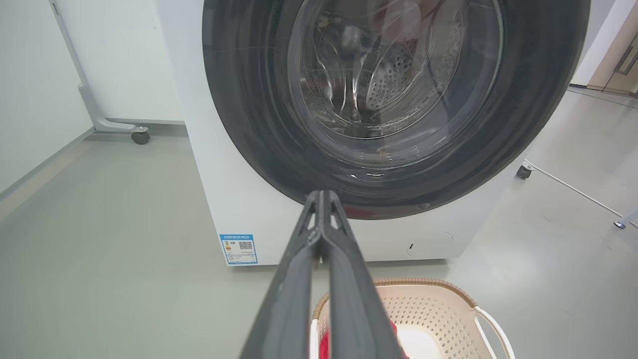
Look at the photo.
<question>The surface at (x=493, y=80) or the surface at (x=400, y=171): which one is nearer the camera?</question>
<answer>the surface at (x=493, y=80)</answer>
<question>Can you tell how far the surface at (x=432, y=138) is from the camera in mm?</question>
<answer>421 millimetres</answer>
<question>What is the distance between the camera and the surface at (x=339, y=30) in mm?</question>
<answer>345 millimetres</answer>
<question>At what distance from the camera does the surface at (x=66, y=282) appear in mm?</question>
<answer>470 millimetres</answer>
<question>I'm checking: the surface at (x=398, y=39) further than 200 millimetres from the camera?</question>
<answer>yes</answer>
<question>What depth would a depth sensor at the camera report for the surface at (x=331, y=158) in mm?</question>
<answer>428 millimetres</answer>
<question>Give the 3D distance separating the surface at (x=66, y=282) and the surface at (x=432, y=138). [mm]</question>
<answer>775 millimetres</answer>
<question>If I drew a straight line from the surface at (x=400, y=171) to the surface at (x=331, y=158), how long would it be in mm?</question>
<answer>130 millimetres</answer>
